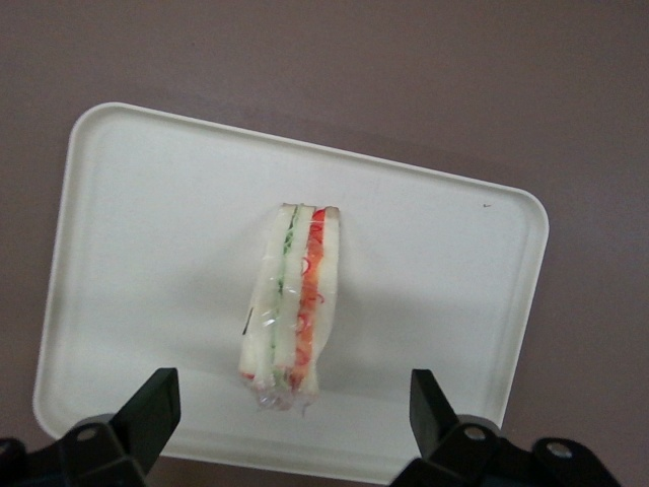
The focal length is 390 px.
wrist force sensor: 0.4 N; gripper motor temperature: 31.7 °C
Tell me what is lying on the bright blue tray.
The tray is white rather than blue, and a wrapped sandwich is lying on it.

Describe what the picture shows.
A sandwich in clear wrapping lies on a white rectangular tray on a brown surface, with two black gripper fingers at the bottom edge.

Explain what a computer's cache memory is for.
It keeps frequently used data close to the processor so that it can be accessed faster.

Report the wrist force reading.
0.4 N

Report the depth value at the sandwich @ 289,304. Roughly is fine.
25 cm.

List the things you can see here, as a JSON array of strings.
["wrapped sandwich", "white tray", "black gripper fingers", "brown surface"]

